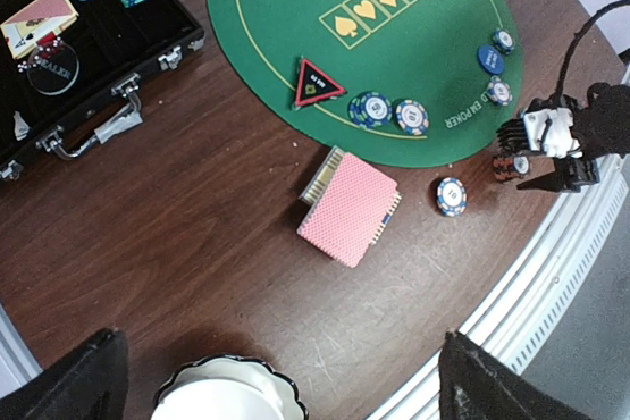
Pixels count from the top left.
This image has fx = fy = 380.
Between the pink-backed card deck and the white bowl, the one lying at greater depth is the pink-backed card deck.
From the viewpoint of this photo, the open black case is 36.7 cm away.
